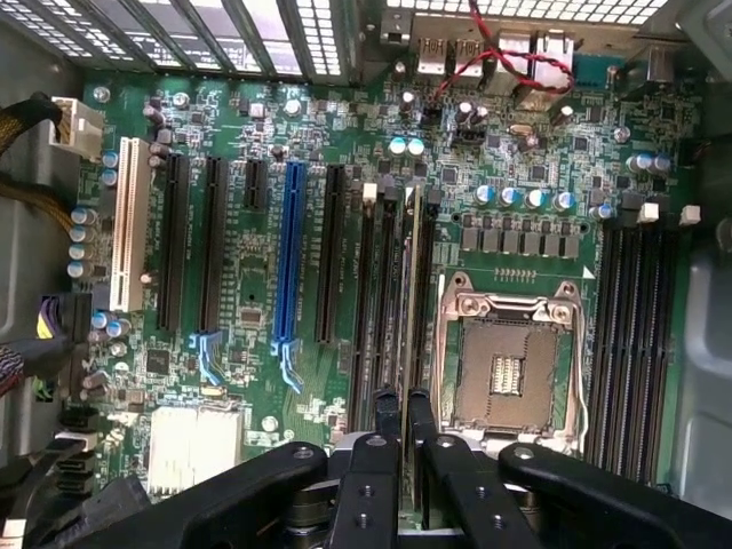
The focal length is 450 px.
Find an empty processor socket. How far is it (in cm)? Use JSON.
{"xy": [509, 360], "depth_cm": 23.2}
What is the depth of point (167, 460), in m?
0.23
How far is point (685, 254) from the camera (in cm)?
23.1
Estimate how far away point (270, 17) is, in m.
0.17
